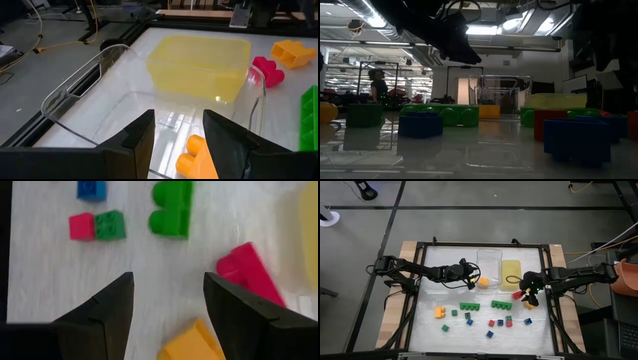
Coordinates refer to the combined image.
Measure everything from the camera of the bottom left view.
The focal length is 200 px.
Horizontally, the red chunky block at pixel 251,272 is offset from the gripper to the right.
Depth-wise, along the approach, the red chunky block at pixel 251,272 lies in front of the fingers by 63 millimeters.
